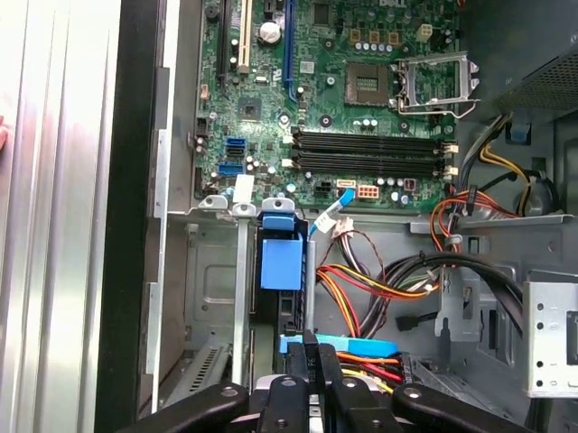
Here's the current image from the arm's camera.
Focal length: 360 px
How much more depth does point (195, 261) have than point (478, 317)? -> Approximately 0.047 m.
Give an estimate of the distance between point (195, 261) and point (478, 317). -> Approximately 0.250 m.
From the camera, how far is point (144, 381)? -> Approximately 0.170 m.
How long would a straight line from point (17, 20) to point (454, 395) be? -> Approximately 0.502 m.
Assess if point (228, 269) is at a larger distance from the camera than point (454, 395). -> Yes.
What distance is point (470, 59) from the camera at? -> Approximately 0.325 m.
What's the depth of point (17, 20) in this frame? -> Approximately 0.338 m.
